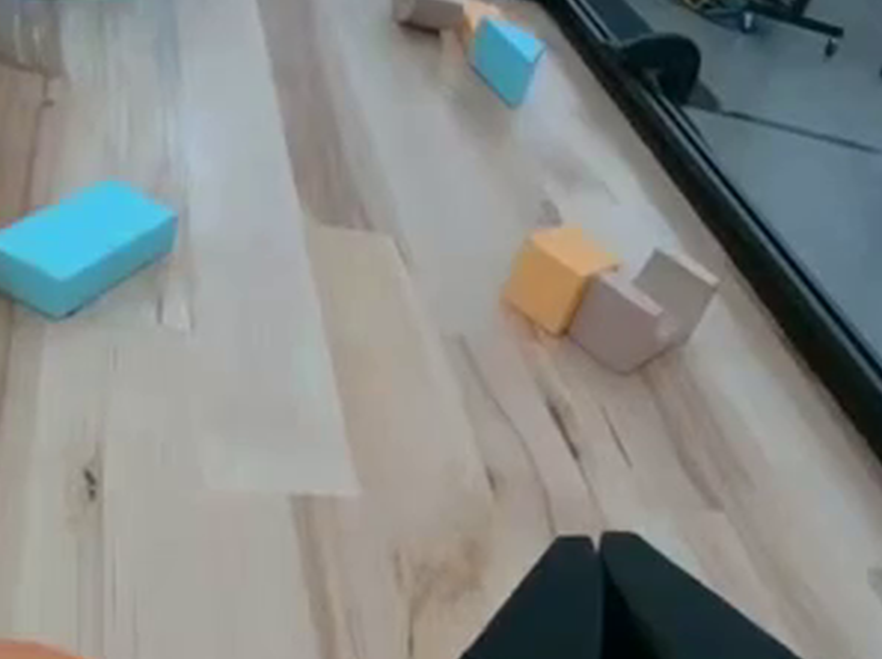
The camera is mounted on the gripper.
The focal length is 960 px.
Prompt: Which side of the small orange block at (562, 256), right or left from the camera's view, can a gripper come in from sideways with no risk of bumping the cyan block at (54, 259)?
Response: right

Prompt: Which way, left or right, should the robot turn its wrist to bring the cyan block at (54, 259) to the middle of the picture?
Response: left

